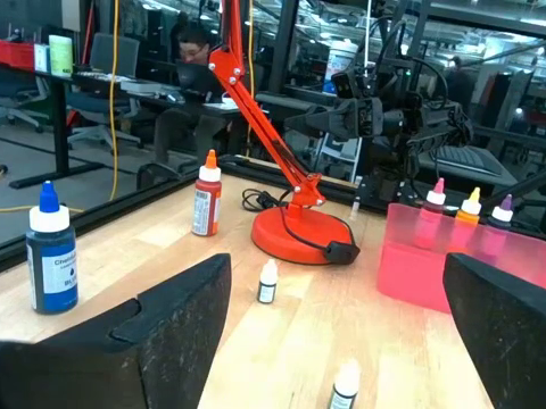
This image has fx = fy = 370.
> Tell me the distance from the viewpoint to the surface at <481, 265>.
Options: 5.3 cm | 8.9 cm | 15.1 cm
8.9 cm
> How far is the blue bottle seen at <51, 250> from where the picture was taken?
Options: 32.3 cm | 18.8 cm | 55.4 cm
32.3 cm
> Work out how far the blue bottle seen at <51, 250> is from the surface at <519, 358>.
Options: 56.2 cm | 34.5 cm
34.5 cm
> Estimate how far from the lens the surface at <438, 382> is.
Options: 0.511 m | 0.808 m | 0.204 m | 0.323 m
0.323 m
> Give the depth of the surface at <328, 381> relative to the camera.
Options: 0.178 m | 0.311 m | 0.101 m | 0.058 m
0.311 m
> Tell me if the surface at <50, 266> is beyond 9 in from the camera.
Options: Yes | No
Yes
